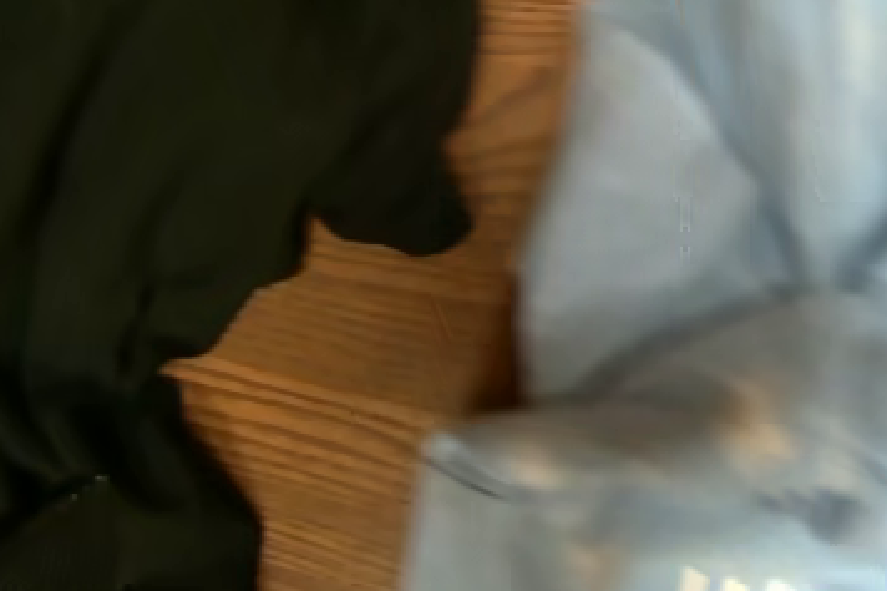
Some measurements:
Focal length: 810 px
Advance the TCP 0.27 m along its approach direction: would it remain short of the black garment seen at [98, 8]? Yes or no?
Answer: No.
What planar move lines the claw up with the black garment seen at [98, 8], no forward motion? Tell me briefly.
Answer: Jog 0.130 m to the left and 0.025 m up.
